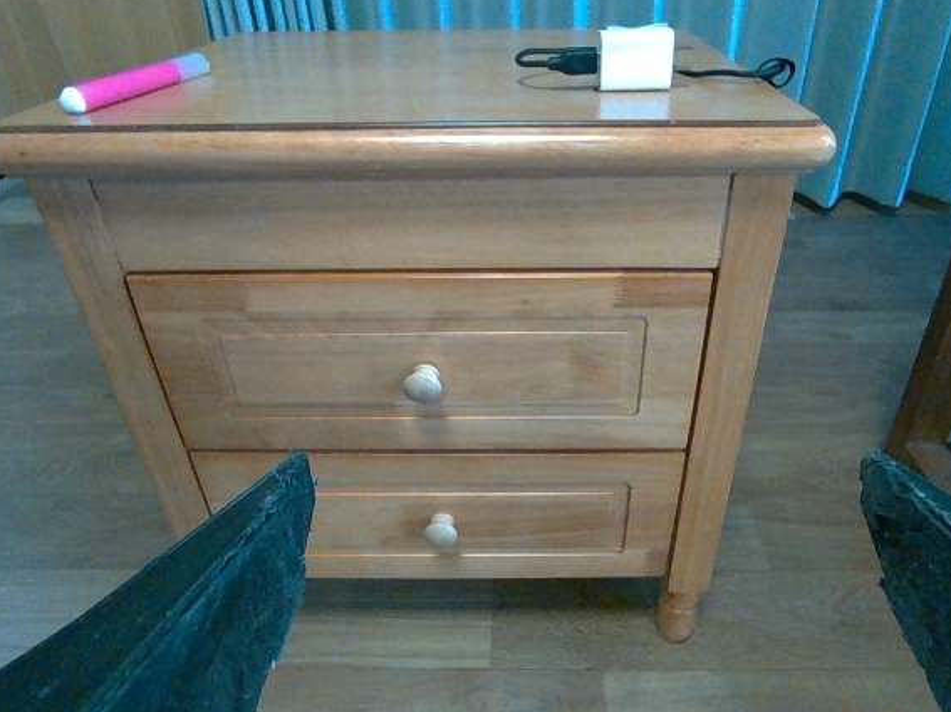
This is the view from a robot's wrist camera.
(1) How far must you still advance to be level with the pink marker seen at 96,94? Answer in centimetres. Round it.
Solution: 33 centimetres
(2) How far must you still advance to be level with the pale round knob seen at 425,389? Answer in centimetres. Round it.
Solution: 28 centimetres
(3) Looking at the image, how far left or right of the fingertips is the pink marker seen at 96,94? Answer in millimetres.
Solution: left 263 millimetres
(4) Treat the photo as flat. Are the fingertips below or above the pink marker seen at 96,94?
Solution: below
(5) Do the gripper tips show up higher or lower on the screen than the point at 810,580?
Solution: higher
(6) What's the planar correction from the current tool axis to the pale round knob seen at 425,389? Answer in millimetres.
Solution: left 71 millimetres, then down 185 millimetres
